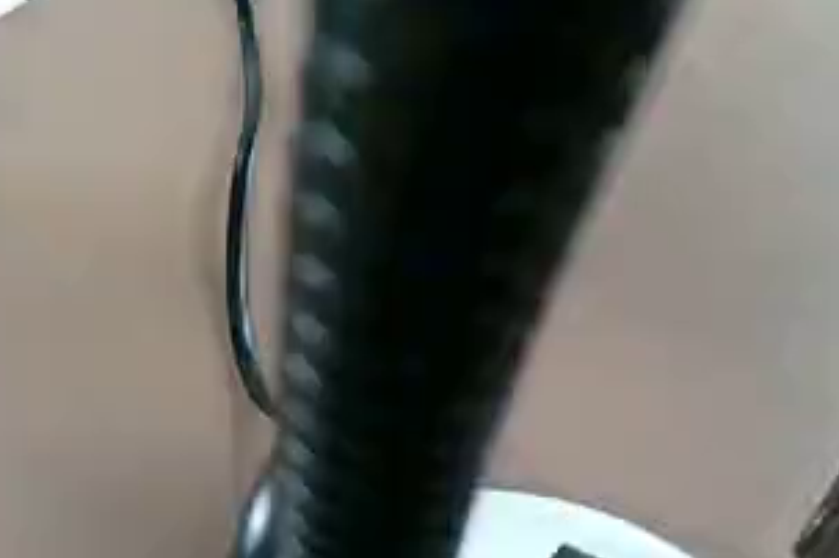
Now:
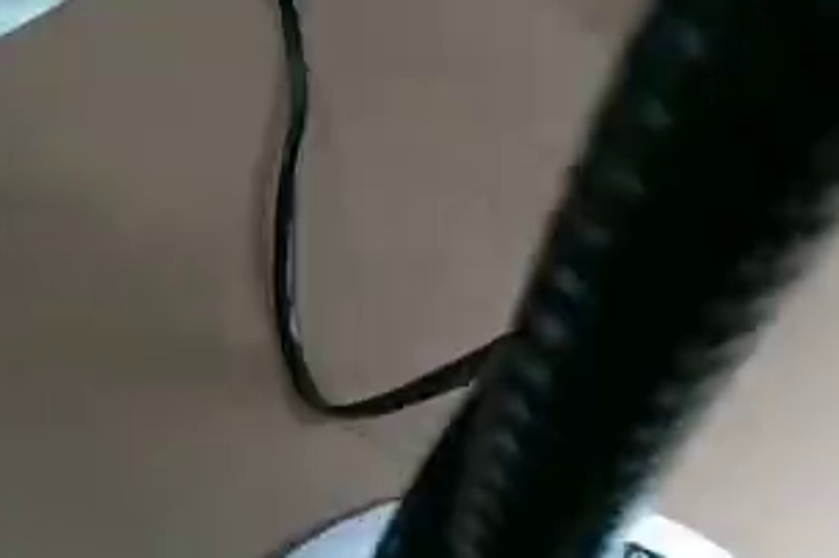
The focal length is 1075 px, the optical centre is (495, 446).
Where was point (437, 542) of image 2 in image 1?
moved
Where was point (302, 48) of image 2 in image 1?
[257, 48]
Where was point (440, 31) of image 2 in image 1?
hidden
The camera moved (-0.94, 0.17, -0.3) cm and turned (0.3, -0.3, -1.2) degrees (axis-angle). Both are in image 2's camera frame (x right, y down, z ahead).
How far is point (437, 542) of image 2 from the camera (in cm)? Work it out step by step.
Same point in image 1: it moved, so can't triangulate
Estimated depth ≈ 8.2 cm
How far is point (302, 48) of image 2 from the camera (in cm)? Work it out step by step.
Same point in image 1: (257, 48)
Lens distortion: small
Without the rotation = (257, 48) rotated by (-0.3, 0.3, 1.2) degrees = (272, 50)
Parallax in x = 272 − 302 = -30 px
Pixels from centre = 272 − 495 = -223 px
Depth = (focal length × move right − pixels from centre × move ahead) / parallax = (1075 × (-0.94) − (-223) × (-0.3)) / (-30) = (-1010.5 − 66.9) / (-30) = -1077.4 / (-30) = 35.9 cm
